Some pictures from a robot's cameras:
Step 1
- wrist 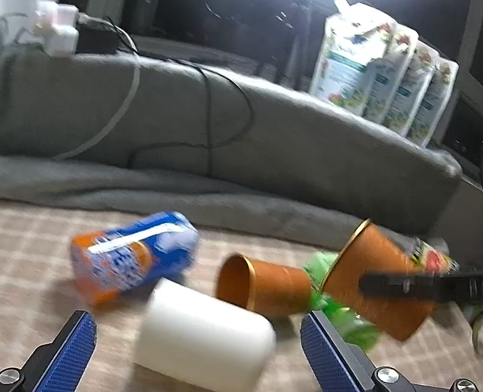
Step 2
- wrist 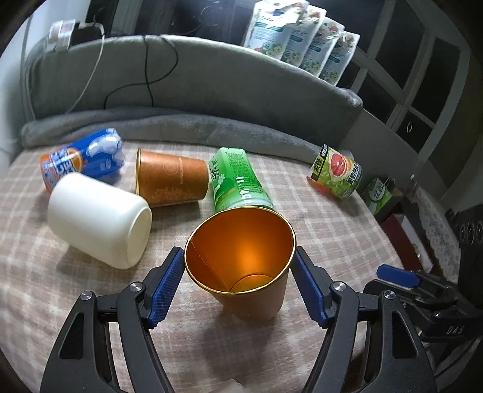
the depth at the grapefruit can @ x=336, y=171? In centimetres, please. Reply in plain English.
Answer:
The grapefruit can @ x=336, y=171 appears at a camera distance of 30.8 centimetres.
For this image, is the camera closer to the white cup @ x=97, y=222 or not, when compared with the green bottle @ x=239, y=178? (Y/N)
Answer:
Y
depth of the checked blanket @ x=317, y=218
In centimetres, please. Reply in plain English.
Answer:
Relative to the camera, the checked blanket @ x=317, y=218 sits at a depth of 29.4 centimetres.
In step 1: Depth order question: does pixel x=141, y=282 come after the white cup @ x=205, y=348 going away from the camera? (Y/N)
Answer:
Y
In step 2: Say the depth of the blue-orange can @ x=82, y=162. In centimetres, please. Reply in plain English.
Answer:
The distance between the lens and the blue-orange can @ x=82, y=162 is 16.6 centimetres.
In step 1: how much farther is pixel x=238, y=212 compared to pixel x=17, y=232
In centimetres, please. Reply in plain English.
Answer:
Taking pixel x=17, y=232 as the reference, pixel x=238, y=212 is farther away by 13.0 centimetres.
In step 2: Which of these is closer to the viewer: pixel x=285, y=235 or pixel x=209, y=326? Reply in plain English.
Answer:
In the comparison between pixel x=285, y=235 and pixel x=209, y=326, the closer to the camera is pixel x=285, y=235.
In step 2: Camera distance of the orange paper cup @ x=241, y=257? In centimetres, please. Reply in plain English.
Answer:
Along the camera's viewing axis, the orange paper cup @ x=241, y=257 is 15.0 centimetres out.
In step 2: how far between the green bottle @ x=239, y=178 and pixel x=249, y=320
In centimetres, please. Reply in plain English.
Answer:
A string stretched from the green bottle @ x=239, y=178 to pixel x=249, y=320 would measure 15.0 centimetres.
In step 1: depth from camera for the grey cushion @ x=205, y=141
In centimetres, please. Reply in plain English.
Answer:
The camera depth at the grey cushion @ x=205, y=141 is 40.3 centimetres.
